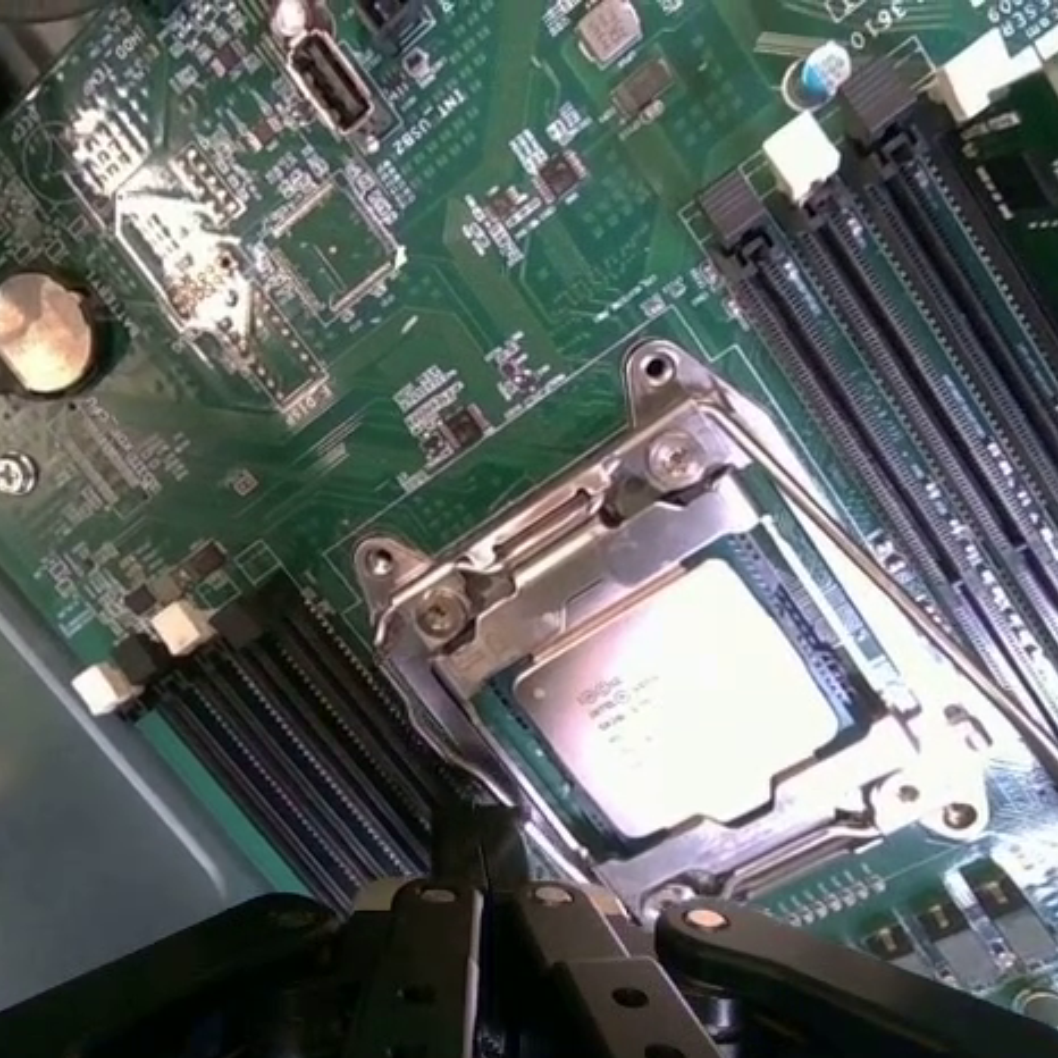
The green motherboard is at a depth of 145 millimetres.
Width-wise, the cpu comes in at 42 millimetres.
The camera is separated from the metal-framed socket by 152 millimetres.
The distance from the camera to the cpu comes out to 148 millimetres.
